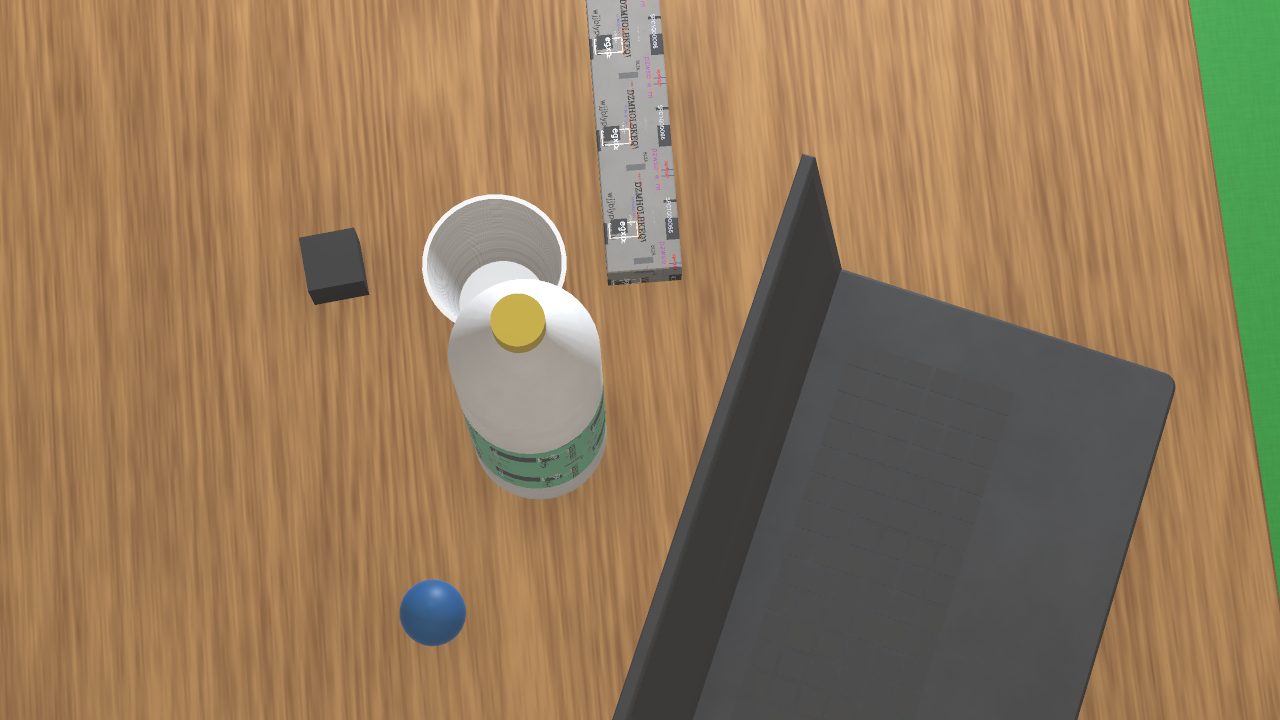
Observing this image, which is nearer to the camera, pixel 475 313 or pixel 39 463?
pixel 475 313

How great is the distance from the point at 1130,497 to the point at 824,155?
0.307 meters

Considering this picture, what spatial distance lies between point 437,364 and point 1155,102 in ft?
1.700

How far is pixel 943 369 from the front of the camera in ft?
5.755

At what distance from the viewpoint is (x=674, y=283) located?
178.0cm

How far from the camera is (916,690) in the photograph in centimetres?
170.6

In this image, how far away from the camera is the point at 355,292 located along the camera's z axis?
176.7cm

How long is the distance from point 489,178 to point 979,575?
1.383 feet

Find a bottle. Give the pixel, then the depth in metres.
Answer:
[530,387], 1.495 metres

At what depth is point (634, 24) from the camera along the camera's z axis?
1.787m

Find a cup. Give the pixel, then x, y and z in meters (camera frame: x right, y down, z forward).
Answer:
(489, 250), at (-0.100, -0.072, 1.761)

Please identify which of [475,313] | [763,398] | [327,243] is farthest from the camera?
[327,243]

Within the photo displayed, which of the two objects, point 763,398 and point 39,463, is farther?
point 39,463

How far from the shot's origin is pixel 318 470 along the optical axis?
68.98 inches

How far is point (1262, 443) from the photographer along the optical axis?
2.462 m

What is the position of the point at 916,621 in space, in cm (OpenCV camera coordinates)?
(17.8, 16.9, 171.6)

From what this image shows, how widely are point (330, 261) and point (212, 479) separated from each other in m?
0.163

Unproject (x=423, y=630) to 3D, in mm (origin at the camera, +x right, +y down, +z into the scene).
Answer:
(-138, 172, 1690)

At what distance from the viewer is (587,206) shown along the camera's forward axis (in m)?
1.793
